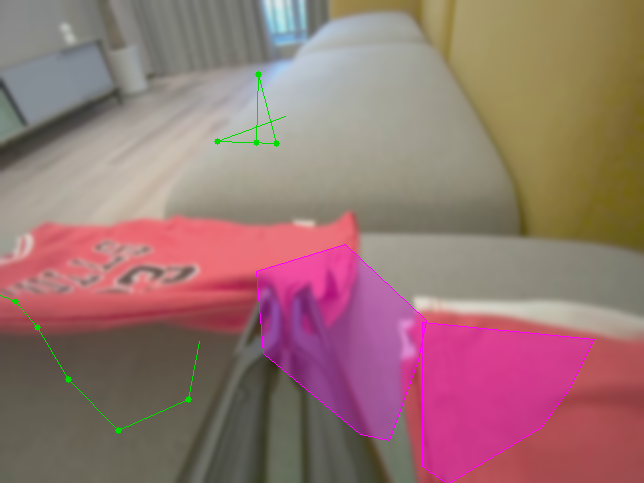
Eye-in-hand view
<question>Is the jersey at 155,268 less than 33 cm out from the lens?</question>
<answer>Yes</answer>
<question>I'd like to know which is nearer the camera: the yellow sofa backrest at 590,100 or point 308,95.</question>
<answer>The yellow sofa backrest at 590,100 is the nearer one.</answer>
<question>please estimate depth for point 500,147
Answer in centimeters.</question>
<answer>Somewhere near 59.6 cm.</answer>
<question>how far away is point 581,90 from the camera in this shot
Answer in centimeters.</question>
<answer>The depth is 38.8 cm.</answer>
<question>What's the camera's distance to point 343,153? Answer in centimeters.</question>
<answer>About 53.3 cm.</answer>
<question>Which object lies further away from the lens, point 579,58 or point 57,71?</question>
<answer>Point 57,71 is further.</answer>
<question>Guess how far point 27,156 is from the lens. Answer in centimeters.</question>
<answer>Roughly 187.0 cm from the viewpoint.</answer>
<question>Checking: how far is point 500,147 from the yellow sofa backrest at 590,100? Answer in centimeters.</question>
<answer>I'd say 22.4 cm.</answer>
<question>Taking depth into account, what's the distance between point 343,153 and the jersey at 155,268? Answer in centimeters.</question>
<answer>Approximately 36.3 cm.</answer>
